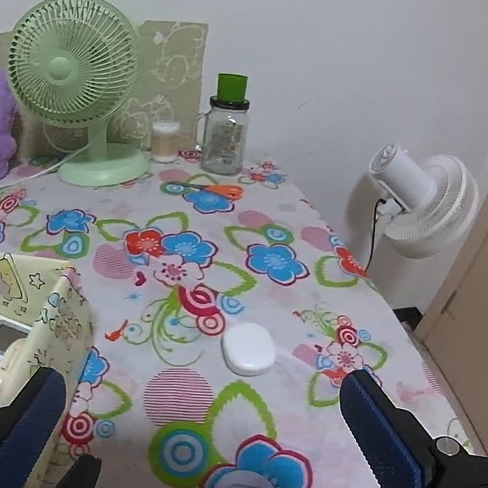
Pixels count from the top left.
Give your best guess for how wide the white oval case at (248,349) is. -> ~4.8 cm.
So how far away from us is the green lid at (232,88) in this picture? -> ~52.3 cm.
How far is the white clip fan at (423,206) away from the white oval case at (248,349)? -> ~64.1 cm.
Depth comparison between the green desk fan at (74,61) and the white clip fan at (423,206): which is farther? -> The white clip fan.
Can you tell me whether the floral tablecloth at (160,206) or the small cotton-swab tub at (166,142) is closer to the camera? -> The floral tablecloth.
